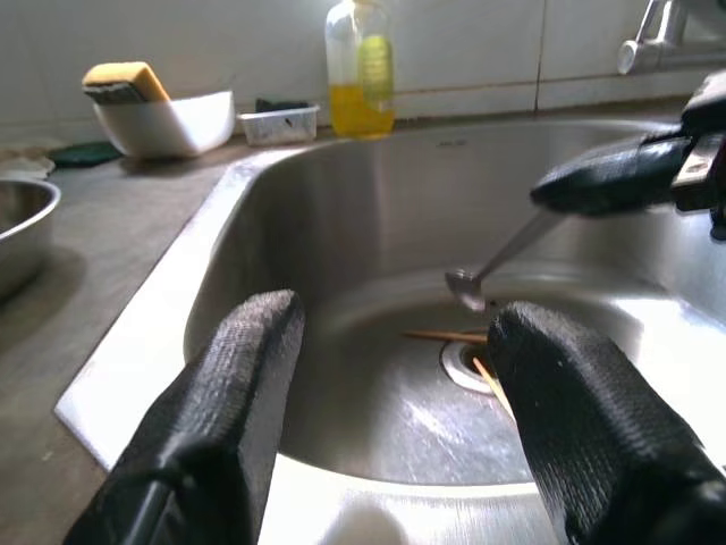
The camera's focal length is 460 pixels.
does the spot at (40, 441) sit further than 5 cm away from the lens Yes.
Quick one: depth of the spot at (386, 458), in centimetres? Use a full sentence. The range from the camera to the spot at (386, 458) is 35.7 cm.
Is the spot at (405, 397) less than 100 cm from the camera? Yes.
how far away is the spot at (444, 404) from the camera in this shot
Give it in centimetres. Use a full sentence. The spot at (444, 404) is at a depth of 41.0 cm.
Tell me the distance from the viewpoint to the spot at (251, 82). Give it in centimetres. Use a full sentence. The spot at (251, 82) appears at a camera distance of 52.5 cm.
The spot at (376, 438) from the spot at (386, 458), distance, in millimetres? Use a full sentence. From the spot at (376, 438) to the spot at (386, 458) it is 21 mm.
